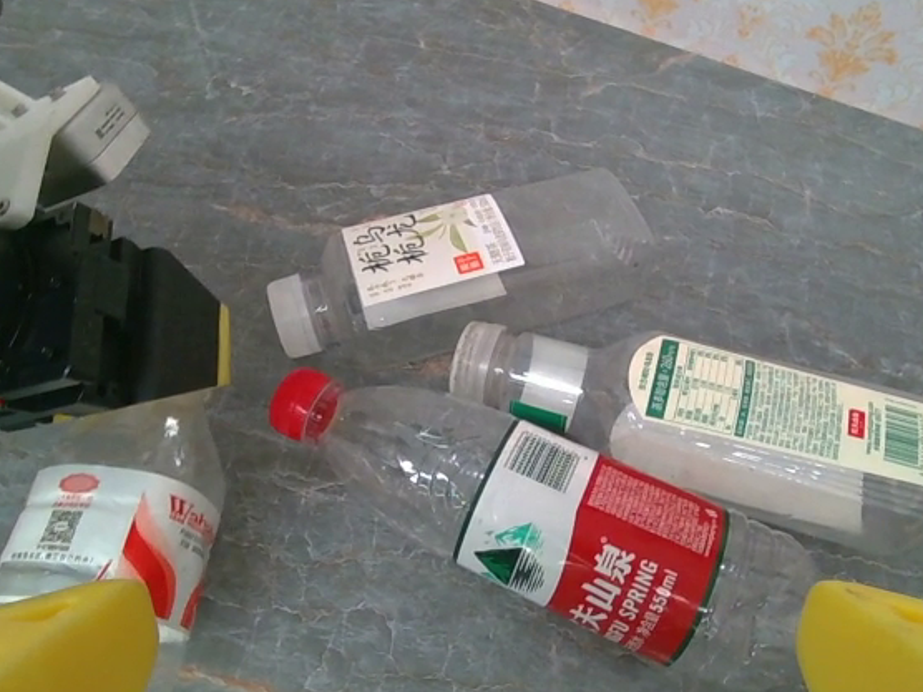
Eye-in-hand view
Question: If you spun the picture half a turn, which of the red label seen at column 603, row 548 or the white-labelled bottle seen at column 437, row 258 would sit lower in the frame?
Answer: The white-labelled bottle

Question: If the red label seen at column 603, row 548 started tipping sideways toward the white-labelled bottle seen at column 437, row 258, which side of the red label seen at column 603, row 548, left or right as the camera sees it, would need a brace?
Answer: Left

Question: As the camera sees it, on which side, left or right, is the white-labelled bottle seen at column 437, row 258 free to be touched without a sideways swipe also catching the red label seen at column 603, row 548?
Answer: Left

